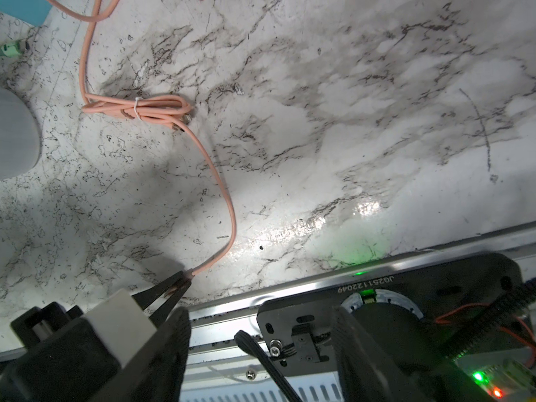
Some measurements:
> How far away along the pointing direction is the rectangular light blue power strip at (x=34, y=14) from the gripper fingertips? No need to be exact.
17 cm
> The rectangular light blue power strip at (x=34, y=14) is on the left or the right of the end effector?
Left
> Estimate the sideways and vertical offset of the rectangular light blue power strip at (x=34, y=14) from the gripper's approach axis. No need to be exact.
Left by 19 cm and up by 13 cm
